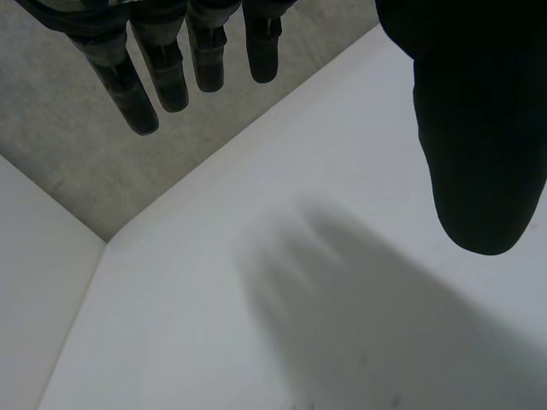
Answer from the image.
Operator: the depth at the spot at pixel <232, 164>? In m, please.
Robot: approx. 0.526 metres
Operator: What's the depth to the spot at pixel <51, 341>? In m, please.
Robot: approx. 0.405 metres
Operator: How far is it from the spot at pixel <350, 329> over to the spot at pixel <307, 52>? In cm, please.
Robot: approx. 60.7 centimetres
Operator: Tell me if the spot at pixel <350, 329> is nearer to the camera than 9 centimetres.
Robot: no
